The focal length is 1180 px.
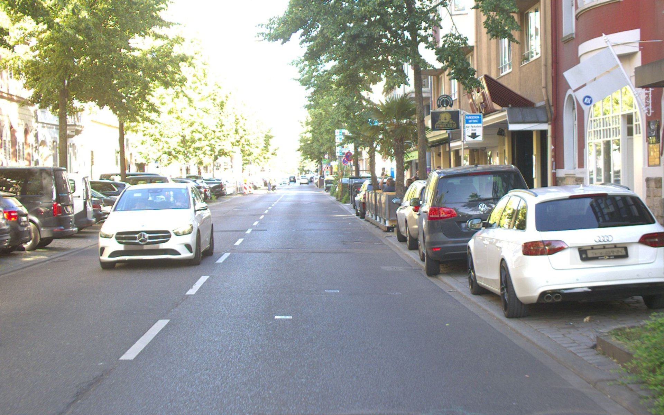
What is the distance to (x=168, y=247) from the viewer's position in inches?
838

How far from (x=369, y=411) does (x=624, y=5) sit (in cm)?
1925

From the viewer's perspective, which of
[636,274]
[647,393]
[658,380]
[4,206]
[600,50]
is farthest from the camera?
[600,50]

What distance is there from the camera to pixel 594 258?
12128 mm

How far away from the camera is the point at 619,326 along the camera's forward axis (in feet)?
38.8

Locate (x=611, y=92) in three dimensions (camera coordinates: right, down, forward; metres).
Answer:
(5.65, -2.22, 23.79)

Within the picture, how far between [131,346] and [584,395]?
14.4ft

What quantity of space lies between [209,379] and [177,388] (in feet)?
1.82

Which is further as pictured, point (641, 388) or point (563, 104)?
point (563, 104)

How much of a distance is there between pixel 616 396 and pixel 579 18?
24425 mm

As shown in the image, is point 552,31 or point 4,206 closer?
point 4,206

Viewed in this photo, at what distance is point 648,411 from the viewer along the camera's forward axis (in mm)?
7816

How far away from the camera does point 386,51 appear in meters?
30.3

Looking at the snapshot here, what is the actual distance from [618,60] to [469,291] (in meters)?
9.23

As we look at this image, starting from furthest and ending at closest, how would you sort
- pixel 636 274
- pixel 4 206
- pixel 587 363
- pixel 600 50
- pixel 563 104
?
pixel 563 104
pixel 600 50
pixel 4 206
pixel 636 274
pixel 587 363

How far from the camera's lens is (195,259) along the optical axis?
74.8 ft

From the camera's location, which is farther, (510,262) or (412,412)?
(510,262)

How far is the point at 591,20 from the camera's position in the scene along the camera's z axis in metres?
27.2

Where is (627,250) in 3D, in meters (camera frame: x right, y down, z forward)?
(3.06, 0.48, 12.15)

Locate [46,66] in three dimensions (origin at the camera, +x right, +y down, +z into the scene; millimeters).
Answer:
(-10170, -4888, 42523)

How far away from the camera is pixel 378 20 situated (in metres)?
29.7

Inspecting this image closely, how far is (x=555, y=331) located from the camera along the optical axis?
11.6 meters

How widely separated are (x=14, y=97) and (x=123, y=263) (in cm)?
3071
